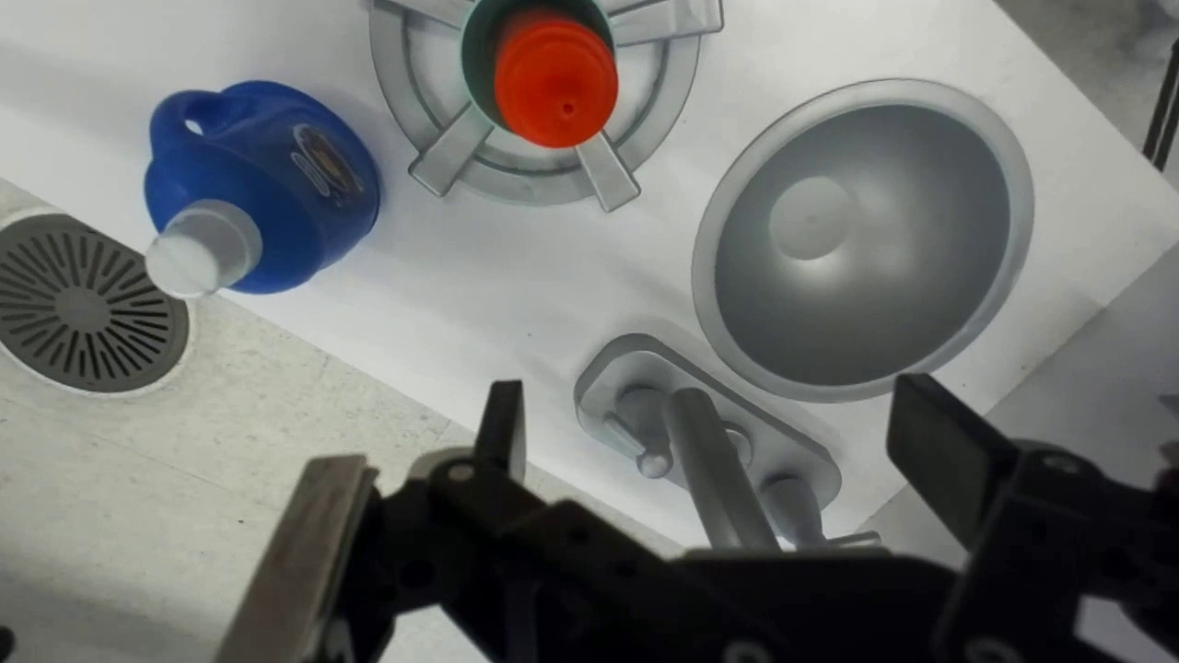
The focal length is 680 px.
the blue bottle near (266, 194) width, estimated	0.09 metres
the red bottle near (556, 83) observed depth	0.22 metres
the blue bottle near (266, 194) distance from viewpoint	0.23 metres
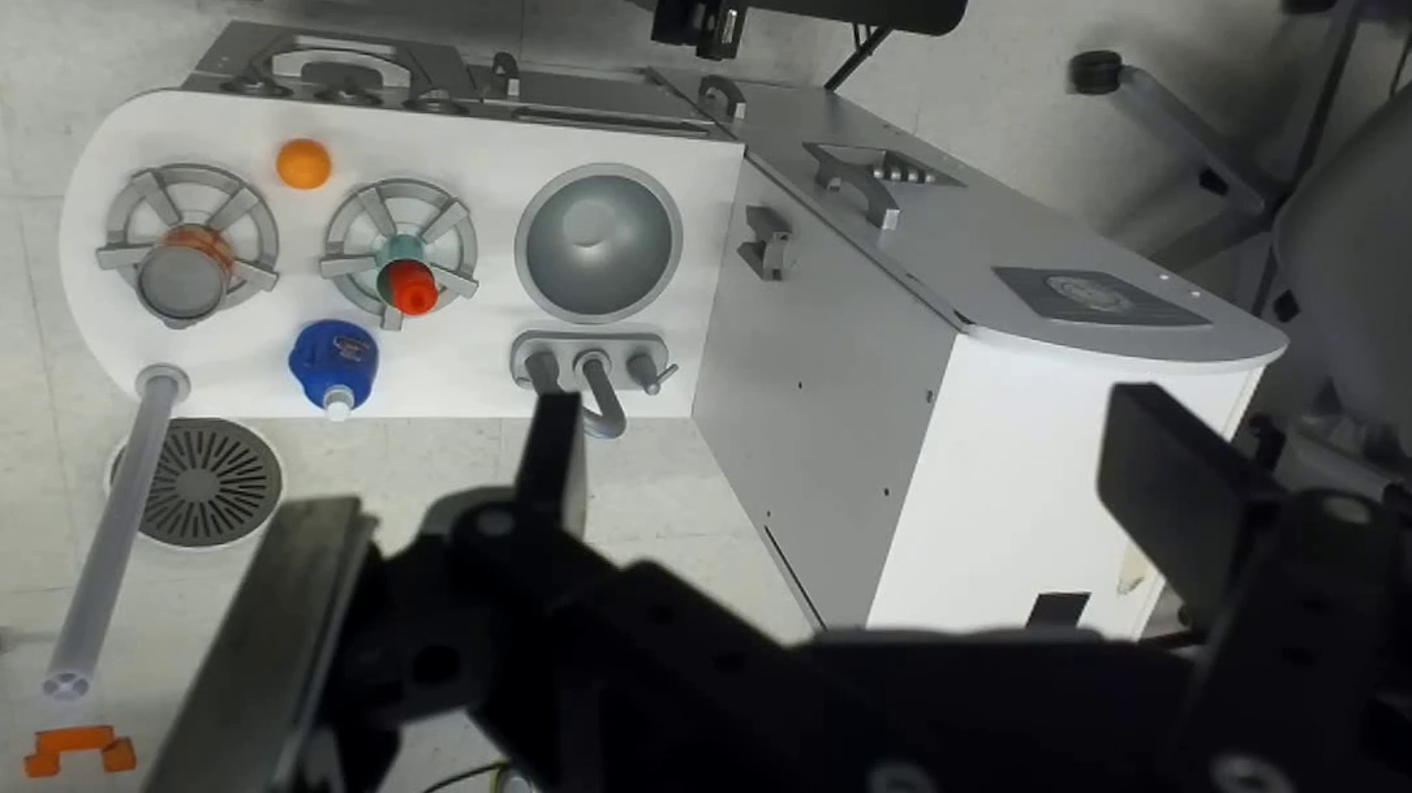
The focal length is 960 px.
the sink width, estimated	0.16 metres
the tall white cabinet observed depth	0.75 metres
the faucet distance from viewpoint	0.89 metres
